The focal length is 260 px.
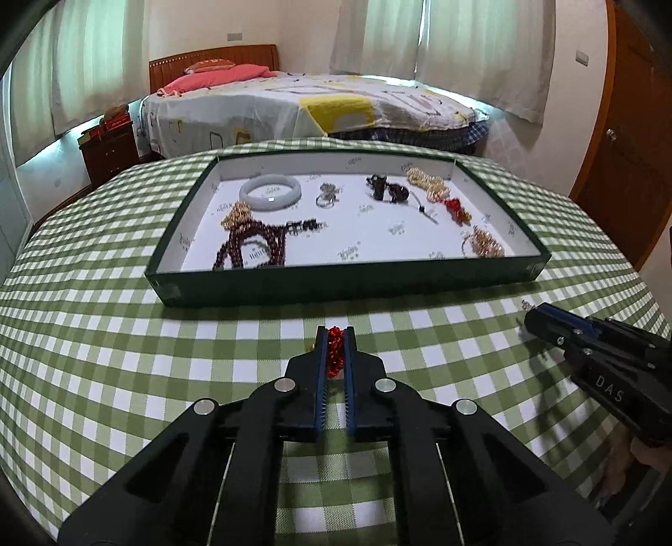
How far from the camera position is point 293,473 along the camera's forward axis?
9.7cm

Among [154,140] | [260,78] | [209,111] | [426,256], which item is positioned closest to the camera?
[426,256]

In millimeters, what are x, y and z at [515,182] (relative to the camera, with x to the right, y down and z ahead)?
(347, -171, 393)

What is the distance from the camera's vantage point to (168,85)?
52.06 inches

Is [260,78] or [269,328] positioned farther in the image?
[260,78]

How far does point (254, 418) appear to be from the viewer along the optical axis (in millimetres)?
63

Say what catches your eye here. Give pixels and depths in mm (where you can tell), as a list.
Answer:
- red bead string (335, 351)
- tray (336, 279): 160 mm
- checked worktop (126, 336): 138 mm

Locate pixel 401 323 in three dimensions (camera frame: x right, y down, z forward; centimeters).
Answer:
(4.3, 3.5, 16.7)

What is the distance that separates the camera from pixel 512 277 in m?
0.192

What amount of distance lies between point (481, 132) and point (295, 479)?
1671 mm

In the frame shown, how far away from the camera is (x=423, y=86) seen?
1.381 meters

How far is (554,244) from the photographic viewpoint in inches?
10.26

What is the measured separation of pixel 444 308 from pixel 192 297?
0.584ft

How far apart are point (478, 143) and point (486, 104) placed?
29.2 centimetres

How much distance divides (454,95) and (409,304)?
177.6 centimetres

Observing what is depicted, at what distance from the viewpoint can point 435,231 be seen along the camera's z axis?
0.801ft

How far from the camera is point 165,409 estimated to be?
0.110 m

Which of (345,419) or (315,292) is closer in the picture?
(345,419)
